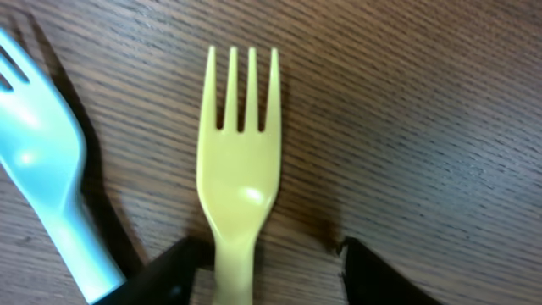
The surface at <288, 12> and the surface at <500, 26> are 6.7 cm apart.
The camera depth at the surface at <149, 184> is 9.1 cm.
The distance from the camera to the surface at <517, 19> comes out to 8.5 cm.
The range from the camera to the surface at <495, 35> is 8.6 cm.
